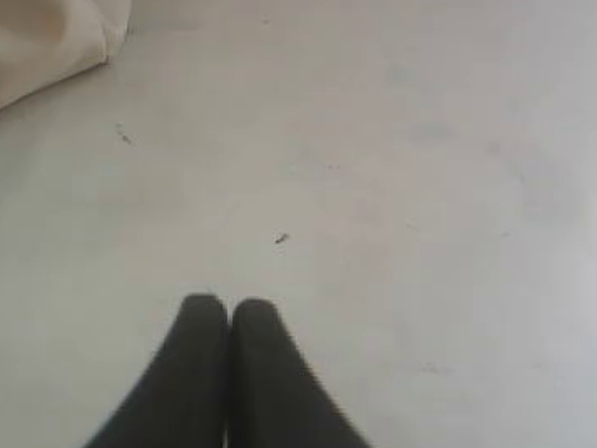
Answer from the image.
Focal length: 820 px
Out of the spot at column 440, row 246 and the spot at column 196, row 5, which is closer in?
Answer:
the spot at column 440, row 246
Out of the spot at column 54, row 336 and the spot at column 142, row 164, which is closer in?
Answer:
the spot at column 54, row 336
Out of the spot at column 119, row 306 and the spot at column 316, row 104, which is closer in?
Answer:
the spot at column 119, row 306
how far away is the spot at column 132, row 131 from the camera in this shot
(in cm) No need to be exact.
Answer:
about 40 cm
